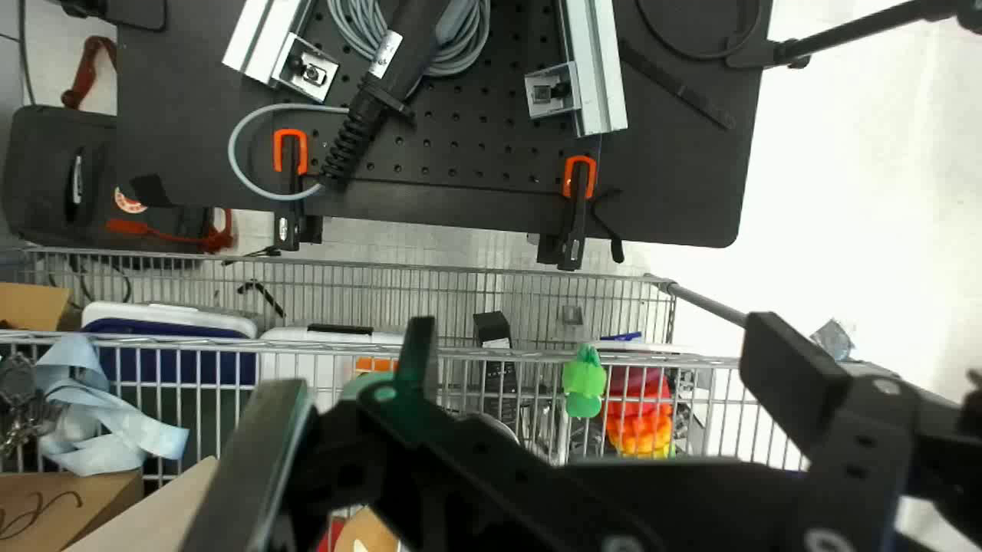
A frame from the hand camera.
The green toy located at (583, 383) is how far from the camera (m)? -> It's about 0.589 m away.
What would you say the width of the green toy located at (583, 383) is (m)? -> 0.046 m
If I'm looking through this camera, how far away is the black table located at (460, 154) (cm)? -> Depth: 54.1 cm.
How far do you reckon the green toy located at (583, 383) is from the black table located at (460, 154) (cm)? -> approx 26.6 cm
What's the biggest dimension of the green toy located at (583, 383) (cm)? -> 8.0 cm end to end.
